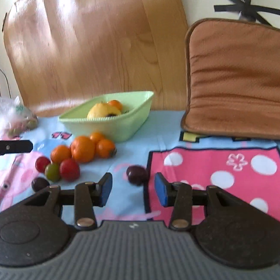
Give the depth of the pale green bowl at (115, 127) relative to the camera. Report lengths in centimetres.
Close to 25.3 centimetres.
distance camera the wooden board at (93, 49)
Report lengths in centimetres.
Estimated at 39.2 centimetres.
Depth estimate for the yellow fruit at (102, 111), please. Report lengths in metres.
0.276 metres from the camera.
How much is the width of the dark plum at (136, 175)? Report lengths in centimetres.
That'd be about 2.4 centimetres.
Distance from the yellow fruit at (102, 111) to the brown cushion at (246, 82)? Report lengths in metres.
They're about 0.327 metres apart.
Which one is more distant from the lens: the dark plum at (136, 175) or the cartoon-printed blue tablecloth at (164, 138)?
Probably the cartoon-printed blue tablecloth.
